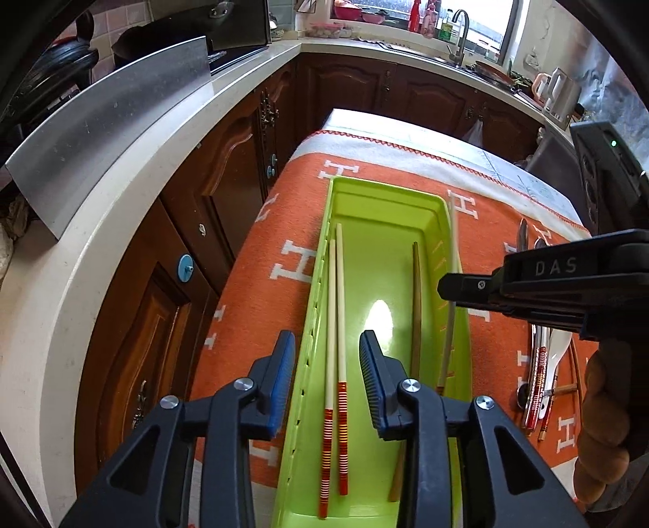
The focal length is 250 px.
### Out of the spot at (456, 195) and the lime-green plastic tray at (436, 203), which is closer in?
lime-green plastic tray at (436, 203)

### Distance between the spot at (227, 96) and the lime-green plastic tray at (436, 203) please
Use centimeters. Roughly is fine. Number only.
31

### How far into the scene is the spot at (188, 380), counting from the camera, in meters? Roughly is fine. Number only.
0.31

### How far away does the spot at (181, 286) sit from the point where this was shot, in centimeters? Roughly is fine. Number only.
29

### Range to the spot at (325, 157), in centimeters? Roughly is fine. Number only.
32

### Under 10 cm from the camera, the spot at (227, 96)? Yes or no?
No

